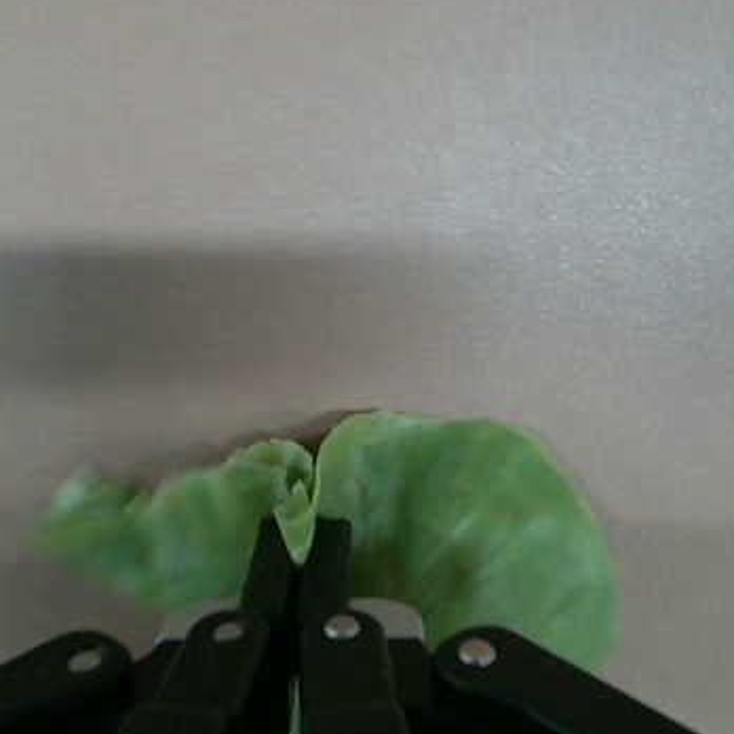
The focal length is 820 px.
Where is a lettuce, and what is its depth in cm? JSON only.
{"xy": [465, 530], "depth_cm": 16.5}
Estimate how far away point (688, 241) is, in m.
0.172
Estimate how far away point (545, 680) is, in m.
0.103
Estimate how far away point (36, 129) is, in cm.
17.3
